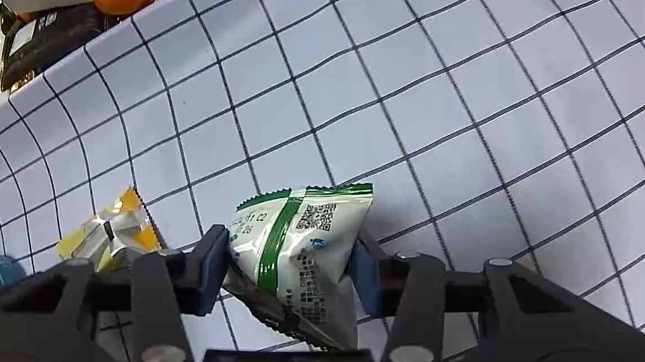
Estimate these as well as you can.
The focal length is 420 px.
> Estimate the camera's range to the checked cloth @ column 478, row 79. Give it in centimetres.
approximately 21.5 cm
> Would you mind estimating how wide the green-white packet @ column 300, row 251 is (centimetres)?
approximately 3.5 cm
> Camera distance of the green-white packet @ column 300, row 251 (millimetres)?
approximately 115 mm
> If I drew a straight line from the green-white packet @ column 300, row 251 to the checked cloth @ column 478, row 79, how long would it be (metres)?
approximately 0.155 m
